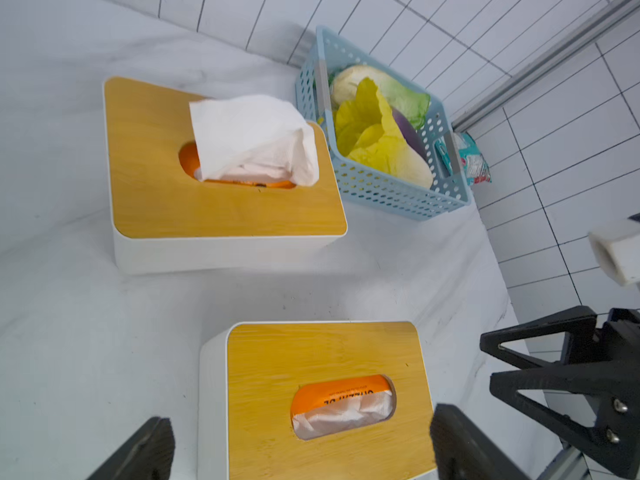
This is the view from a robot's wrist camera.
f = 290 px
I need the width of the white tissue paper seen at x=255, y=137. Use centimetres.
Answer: 6 cm
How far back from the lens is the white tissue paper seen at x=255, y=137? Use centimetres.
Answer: 21 cm
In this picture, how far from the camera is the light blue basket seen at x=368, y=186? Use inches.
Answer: 16 in
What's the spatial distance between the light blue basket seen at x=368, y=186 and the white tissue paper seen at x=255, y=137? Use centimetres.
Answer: 24 cm
